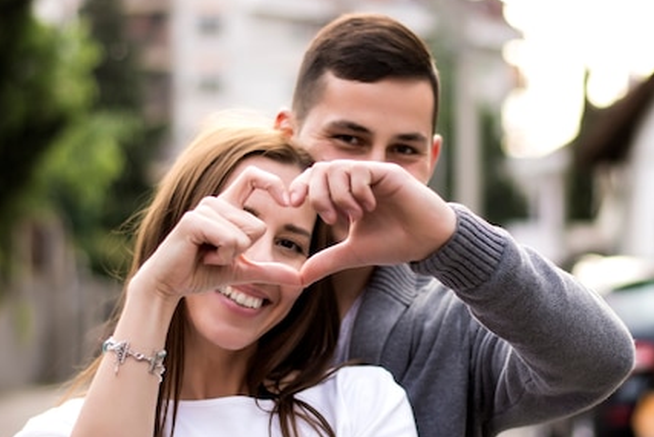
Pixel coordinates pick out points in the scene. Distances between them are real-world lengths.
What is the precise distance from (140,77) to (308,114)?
60.1m

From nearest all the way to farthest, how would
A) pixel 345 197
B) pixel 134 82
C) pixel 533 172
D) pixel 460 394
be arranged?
pixel 345 197, pixel 460 394, pixel 533 172, pixel 134 82

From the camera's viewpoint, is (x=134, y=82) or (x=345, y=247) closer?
(x=345, y=247)

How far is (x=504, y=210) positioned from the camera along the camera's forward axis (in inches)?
3042

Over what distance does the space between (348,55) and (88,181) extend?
28455mm

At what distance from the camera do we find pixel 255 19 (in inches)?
2841

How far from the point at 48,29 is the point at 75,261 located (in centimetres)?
1831

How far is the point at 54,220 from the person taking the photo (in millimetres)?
34050

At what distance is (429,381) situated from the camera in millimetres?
2601

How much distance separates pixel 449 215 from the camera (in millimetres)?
2221

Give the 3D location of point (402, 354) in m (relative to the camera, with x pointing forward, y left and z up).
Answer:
(2.65, -0.14, -0.26)

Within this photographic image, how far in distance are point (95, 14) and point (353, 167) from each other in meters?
62.4

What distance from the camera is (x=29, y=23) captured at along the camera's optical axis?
21682 mm

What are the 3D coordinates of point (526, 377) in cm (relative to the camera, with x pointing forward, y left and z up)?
(248, -36, -28)

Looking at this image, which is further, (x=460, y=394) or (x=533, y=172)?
(x=533, y=172)

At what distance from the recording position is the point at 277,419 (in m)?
2.48

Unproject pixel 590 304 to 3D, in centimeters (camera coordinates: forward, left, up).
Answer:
(237, -45, -15)

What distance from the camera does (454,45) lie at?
22.9m

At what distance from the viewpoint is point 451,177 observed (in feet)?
221

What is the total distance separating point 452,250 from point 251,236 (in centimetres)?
33

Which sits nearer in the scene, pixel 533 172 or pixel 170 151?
pixel 533 172

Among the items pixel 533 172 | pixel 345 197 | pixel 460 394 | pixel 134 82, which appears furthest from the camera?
pixel 134 82

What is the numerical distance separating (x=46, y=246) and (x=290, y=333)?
32.9m
